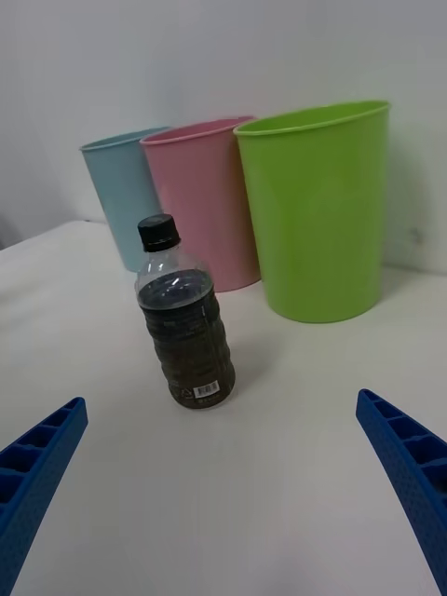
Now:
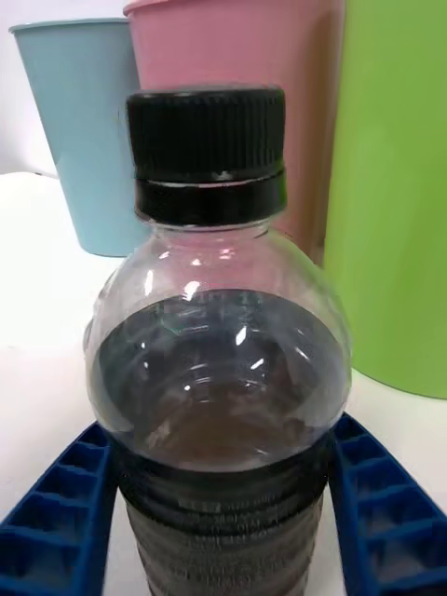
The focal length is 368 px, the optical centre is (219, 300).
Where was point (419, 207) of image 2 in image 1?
[279, 228]
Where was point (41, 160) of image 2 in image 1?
[91, 212]
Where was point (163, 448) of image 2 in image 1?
[158, 308]
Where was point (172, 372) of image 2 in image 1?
[159, 287]
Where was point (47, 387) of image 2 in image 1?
[115, 341]
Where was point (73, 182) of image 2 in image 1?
[118, 228]
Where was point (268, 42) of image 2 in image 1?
[210, 155]
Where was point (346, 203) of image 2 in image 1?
[255, 228]
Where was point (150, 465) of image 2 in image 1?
[156, 315]
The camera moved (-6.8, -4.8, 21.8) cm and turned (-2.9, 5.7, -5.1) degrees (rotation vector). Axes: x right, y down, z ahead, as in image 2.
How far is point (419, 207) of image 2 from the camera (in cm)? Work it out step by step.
In image 1: (279, 228)
Lens distortion: small
With the camera's turn undone = (279, 228) rotated by (2.9, -5.7, 5.1) degrees = (249, 213)
Disparity in x = 249 - 419 = -170 px
Pixels from centre = 249 - 219 = 30 px
Depth = (focal length * move right - pixels from centre * move ahead) / disparity = (368 * (-6.8) - 30 * 21.8) / (-170) = (-2502.4 - 654) / (-170) = -3156.4 / (-170) = 18.6 cm
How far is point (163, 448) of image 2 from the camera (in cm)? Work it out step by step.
In image 1: (158, 308)
Lens distortion: small
With the camera's turn undone = (158, 308) rotated by (2.9, -5.7, 5.1) degrees = (120, 282)
Disparity in y = 282 - 448 = -166 px
Pixels from centre = 282 - 300 = -18 px
Depth = (focal length * move down - pixels from centre * move ahead) / disparity = (368 * (-4.8) - (-18) * 21.8) / (-166) = (-1766.4 - (-392.4)) / (-166) = -1374 / (-166) = 8.3 cm
